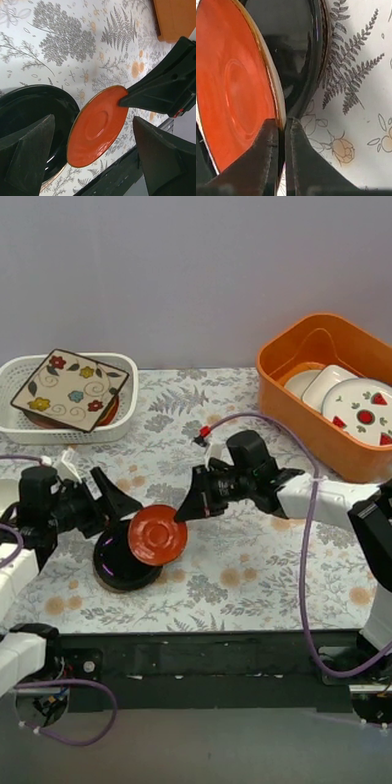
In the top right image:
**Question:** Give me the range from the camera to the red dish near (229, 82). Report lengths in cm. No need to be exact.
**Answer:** 18

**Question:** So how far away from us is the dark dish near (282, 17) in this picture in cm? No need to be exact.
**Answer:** 24

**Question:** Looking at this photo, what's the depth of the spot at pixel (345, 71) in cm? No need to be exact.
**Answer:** 23

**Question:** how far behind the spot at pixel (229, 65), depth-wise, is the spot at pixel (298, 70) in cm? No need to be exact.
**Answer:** 5

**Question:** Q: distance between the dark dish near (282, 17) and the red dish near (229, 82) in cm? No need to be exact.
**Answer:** 8

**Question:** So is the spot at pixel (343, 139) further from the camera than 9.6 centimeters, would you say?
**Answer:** yes

